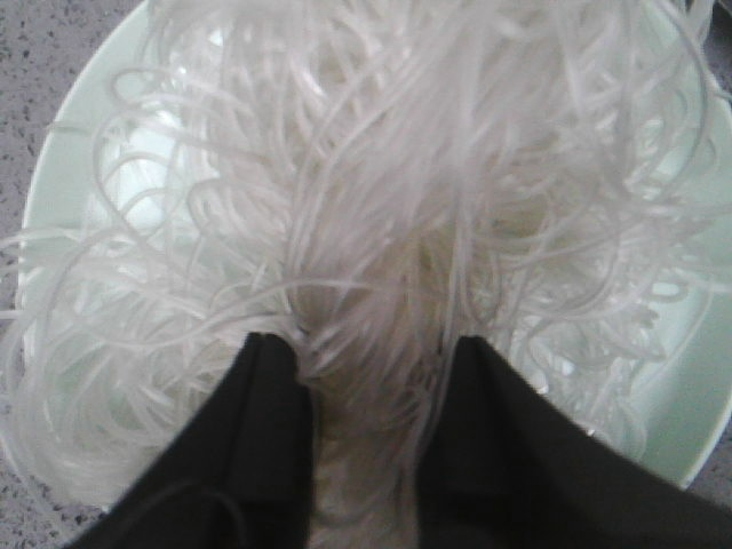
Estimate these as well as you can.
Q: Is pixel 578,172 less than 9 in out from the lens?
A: yep
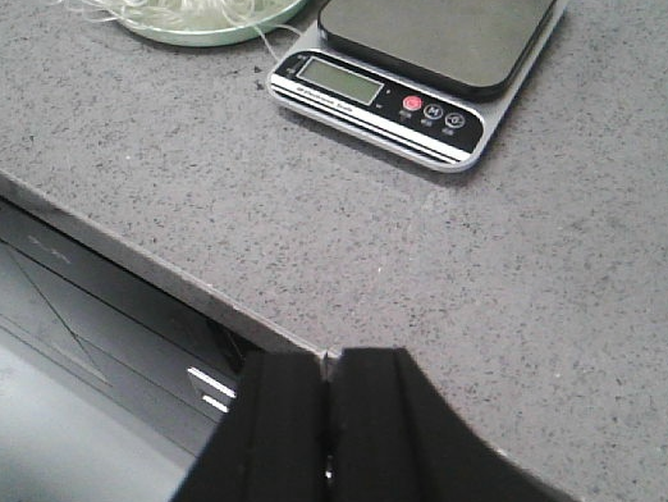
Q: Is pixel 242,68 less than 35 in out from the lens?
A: yep
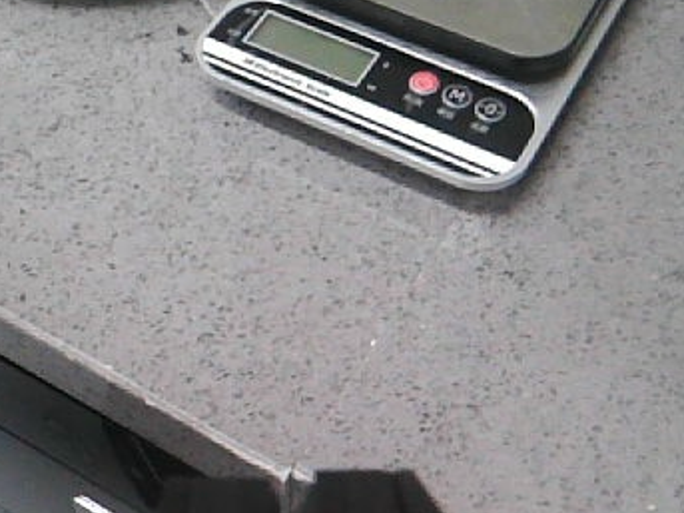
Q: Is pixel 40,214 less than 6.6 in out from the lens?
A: nope
